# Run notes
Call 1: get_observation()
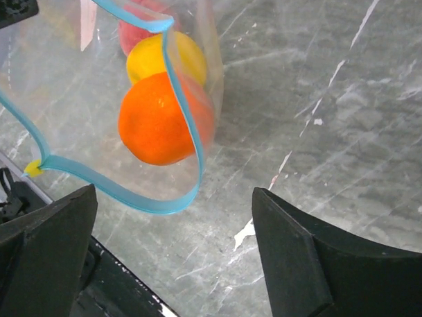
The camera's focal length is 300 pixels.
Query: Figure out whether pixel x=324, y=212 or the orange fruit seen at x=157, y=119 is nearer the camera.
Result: The orange fruit seen at x=157, y=119
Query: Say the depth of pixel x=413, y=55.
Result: Around 10.9in
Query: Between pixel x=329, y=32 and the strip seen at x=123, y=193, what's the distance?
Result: Around 9.8in
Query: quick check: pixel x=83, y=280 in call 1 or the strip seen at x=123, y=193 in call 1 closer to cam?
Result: The strip seen at x=123, y=193 in call 1
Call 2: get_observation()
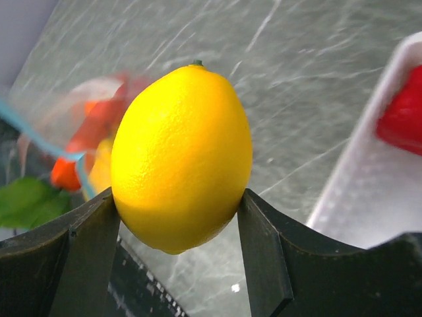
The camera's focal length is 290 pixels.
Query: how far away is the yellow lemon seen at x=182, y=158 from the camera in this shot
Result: Around 4.2in
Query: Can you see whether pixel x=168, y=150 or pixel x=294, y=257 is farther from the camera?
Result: Pixel x=168, y=150
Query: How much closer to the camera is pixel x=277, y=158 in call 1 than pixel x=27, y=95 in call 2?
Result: 12.0in
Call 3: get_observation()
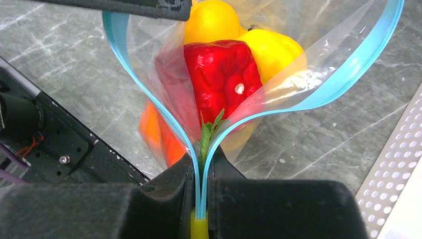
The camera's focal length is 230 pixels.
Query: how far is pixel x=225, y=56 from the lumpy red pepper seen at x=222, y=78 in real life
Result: Around 0.6in
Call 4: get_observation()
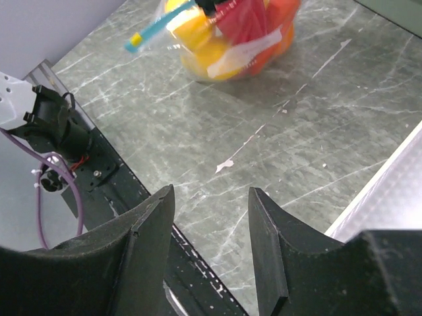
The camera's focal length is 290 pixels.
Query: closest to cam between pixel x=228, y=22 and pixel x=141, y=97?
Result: Pixel x=228, y=22
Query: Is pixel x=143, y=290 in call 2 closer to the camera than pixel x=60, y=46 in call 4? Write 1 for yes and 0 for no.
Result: 1
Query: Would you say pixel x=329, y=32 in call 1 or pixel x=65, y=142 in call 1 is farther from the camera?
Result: Pixel x=65, y=142 in call 1
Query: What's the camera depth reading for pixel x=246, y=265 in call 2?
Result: Around 5.0in
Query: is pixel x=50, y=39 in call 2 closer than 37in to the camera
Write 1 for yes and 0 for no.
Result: 1
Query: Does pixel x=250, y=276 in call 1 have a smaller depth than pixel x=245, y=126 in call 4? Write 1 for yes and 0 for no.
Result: 1
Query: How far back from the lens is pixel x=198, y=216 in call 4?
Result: Around 17.5in
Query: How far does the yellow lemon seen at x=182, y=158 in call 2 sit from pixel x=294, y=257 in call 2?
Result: Around 2.2in
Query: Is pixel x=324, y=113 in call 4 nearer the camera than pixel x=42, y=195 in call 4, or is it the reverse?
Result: Pixel x=324, y=113 in call 4
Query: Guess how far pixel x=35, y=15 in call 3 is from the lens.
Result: Around 14.2in
